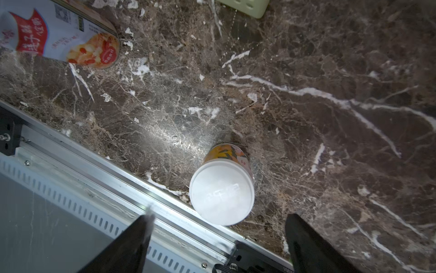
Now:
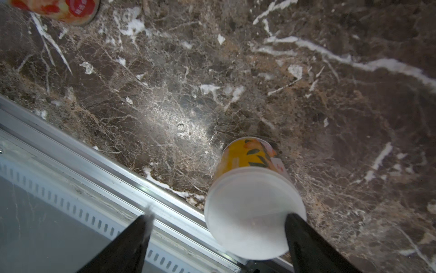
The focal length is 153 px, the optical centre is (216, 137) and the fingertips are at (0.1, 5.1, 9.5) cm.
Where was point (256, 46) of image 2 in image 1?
[225, 81]
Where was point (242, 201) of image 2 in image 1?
[213, 181]
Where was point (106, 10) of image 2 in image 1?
[123, 59]
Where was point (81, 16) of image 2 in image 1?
[107, 63]
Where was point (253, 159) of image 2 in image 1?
[221, 155]
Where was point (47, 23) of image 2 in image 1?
[80, 68]
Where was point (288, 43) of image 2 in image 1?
[245, 79]
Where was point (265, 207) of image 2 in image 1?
[229, 184]
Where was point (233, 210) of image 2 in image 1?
[208, 187]
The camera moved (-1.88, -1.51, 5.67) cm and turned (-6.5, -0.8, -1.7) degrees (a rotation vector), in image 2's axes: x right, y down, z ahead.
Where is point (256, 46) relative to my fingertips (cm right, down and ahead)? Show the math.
Match in image 1: (225, 81)
Lens distortion: small
Corrected for the turn = (225, 81) rotated by (6.5, 0.8, 1.7) degrees = (230, 61)
Disparity in x = 230 - 256 = -26 px
Pixels from centre = 230 - 216 = 14 px
Depth = (focal length * move right - pixels from centre * move ahead) / disparity = (153 * (-1.88) - 14 * 5.67) / (-26) = (-287.64 - 79.38) / (-26) = -367.02 / (-26) = 14.1 cm
Right of the camera ≈ 3.7 cm
Down from the camera ≈ -7.8 cm
Offset = (right, down, depth) - fingertips = (3.7, -7.8, 14.1) - (0.1, 5.1, 9.5) = (3.6, -12.9, 4.6) cm
Would closing now pinch that exact spot? no
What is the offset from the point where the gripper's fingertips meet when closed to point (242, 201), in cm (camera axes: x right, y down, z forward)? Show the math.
Match in image 1: (213, 181)
Lens distortion: small
Corrected for the turn = (213, 181) rotated by (6.5, 0.8, 1.7) degrees = (214, 163)
Disparity in y = 163 - 201 = -38 px
Pixels from centre = 163 - 137 = 26 px
Depth = (focal length * move down - pixels from centre * move ahead) / disparity = (153 * (-1.51) - 26 * 5.67) / (-38) = (-231.03 - 147.42) / (-38) = -378.45 / (-38) = 10.0 cm
Right of the camera ≈ 1.7 cm
Down from the camera ≈ 3.9 cm
Offset = (right, down, depth) - fingertips = (1.7, 3.9, 10.0) - (0.1, 5.1, 9.5) = (1.6, -1.2, 0.5) cm
Would closing now pinch that exact spot? maybe
